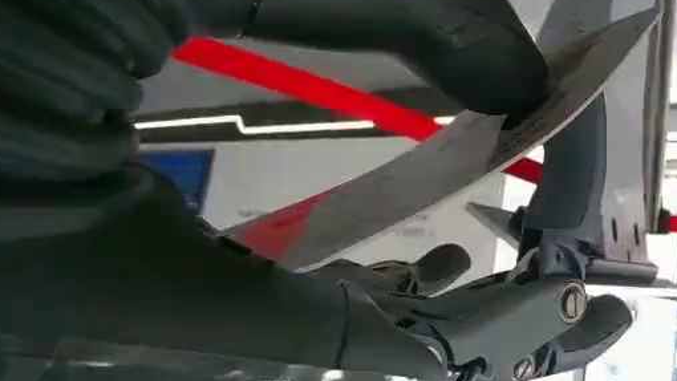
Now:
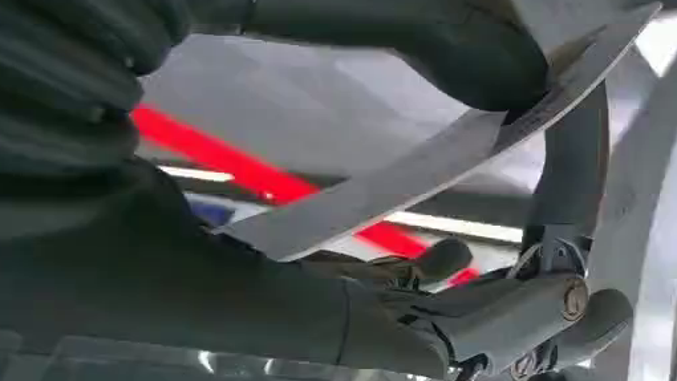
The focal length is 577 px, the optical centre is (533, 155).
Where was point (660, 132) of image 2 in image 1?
out of view
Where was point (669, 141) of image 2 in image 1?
out of view
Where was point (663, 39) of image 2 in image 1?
out of view
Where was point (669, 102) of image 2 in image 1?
out of view
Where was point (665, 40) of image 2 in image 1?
out of view
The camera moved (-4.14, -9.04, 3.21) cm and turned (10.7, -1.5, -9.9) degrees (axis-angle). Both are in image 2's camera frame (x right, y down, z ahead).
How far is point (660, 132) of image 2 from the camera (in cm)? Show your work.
In image 1: out of view, so can't triangulate
Estimated depth ≈ 124.8 cm
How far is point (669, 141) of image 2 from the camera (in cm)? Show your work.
In image 1: out of view, so can't triangulate
Estimated depth ≈ 122.5 cm
